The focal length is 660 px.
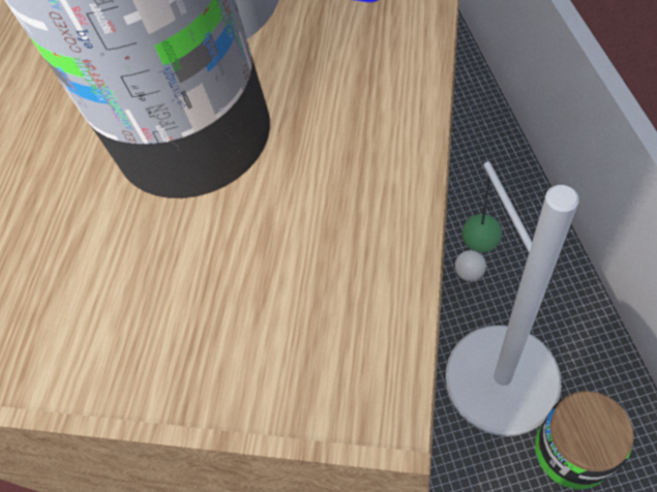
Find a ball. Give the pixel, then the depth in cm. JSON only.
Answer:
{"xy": [470, 266], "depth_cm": 84.0}

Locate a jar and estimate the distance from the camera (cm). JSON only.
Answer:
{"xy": [584, 439], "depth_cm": 65.8}

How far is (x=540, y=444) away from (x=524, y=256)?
261mm

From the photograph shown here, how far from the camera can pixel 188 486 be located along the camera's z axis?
0.34 m

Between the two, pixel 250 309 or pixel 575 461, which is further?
pixel 575 461

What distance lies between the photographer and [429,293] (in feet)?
0.85

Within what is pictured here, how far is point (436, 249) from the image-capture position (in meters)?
0.27

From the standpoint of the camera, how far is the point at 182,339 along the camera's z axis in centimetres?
26.4

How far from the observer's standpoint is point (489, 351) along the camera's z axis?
0.81 m

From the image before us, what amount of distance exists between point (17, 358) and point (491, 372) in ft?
2.05

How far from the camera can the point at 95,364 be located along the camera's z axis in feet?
0.86

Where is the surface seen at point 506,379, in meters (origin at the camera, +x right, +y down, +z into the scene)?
(0.208, 0.156, 0.764)

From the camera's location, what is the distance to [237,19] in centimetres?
25.6

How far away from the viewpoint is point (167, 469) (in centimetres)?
29.8

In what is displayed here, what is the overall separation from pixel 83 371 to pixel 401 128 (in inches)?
6.75

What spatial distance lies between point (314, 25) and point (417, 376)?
0.20 meters

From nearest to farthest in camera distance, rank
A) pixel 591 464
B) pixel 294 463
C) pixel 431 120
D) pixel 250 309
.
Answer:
pixel 294 463 → pixel 250 309 → pixel 431 120 → pixel 591 464

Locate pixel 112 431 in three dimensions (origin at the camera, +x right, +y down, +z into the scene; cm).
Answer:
(-8.1, 7.0, 24.8)
